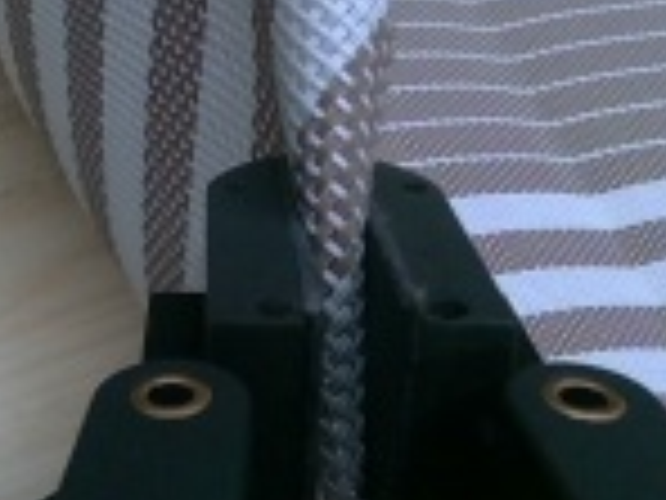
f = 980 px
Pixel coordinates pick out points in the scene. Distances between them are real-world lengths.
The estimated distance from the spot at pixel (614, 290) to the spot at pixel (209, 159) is 4.7 inches.
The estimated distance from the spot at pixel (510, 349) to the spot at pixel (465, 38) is 8.6 inches.
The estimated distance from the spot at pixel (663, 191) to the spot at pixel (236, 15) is 6.2 inches.
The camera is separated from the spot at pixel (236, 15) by 5.7 inches.
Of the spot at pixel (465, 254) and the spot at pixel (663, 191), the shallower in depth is the spot at pixel (465, 254).
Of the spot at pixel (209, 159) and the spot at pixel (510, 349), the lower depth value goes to the spot at pixel (510, 349).
